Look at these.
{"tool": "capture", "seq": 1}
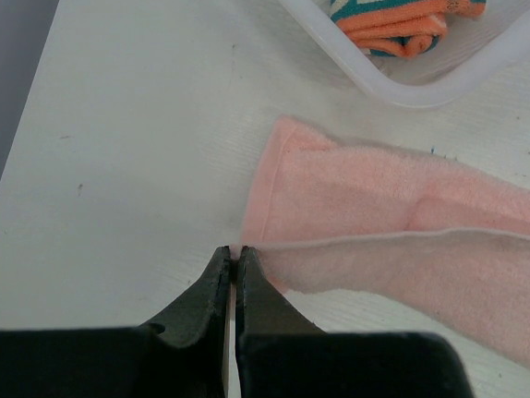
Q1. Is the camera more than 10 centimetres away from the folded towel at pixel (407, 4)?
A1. yes

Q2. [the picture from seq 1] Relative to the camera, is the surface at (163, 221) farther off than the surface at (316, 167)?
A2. yes

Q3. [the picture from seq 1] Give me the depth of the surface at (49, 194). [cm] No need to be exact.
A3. 32 centimetres

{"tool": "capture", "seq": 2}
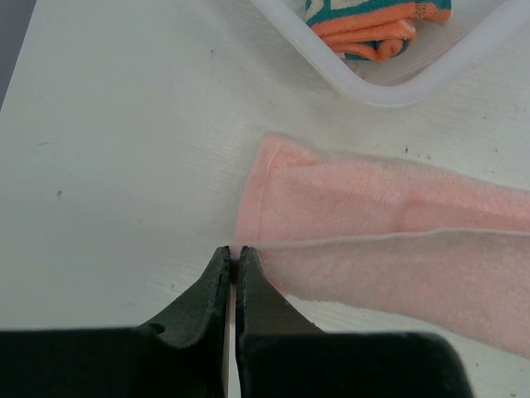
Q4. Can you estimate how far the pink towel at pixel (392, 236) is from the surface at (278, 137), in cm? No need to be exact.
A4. 11 centimetres

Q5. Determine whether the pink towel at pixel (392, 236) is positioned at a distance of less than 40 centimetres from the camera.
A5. yes

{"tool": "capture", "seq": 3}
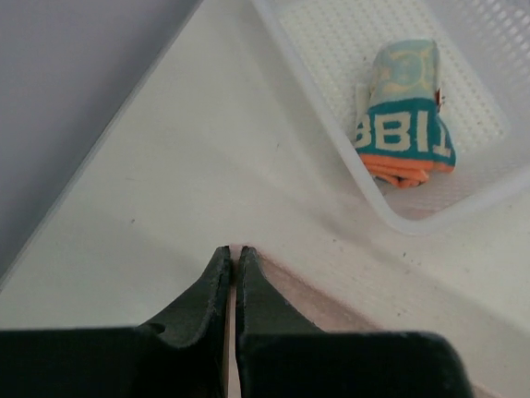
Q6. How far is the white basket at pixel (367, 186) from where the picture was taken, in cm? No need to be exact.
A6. 30 centimetres

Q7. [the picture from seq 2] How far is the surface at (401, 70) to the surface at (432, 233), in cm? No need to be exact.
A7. 13 centimetres

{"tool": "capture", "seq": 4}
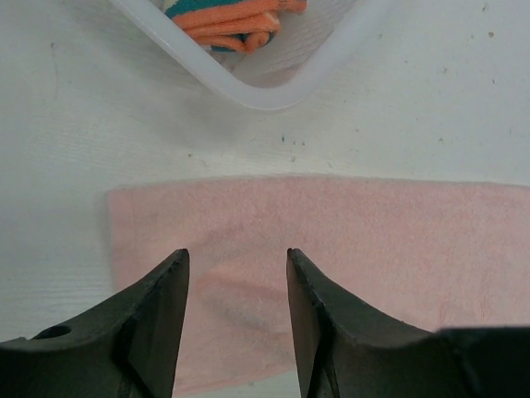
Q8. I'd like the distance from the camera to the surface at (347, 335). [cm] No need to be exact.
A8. 7 centimetres

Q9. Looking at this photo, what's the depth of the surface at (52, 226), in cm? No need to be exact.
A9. 25 centimetres

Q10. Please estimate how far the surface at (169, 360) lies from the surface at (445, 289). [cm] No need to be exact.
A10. 31 centimetres

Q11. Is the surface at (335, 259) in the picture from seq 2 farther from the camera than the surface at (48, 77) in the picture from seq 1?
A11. no

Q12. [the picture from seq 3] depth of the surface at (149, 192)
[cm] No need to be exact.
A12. 40 centimetres

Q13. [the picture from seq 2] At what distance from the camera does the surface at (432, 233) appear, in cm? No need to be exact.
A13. 26 centimetres

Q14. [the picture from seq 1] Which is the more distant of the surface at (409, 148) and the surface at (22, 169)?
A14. the surface at (22, 169)

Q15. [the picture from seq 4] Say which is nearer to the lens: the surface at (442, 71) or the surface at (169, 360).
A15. the surface at (169, 360)

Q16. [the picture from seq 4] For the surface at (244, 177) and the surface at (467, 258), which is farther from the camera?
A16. the surface at (467, 258)

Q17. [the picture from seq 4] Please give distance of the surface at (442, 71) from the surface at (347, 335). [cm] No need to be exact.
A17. 35 centimetres

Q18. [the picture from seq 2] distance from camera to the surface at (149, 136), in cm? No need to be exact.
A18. 31 centimetres

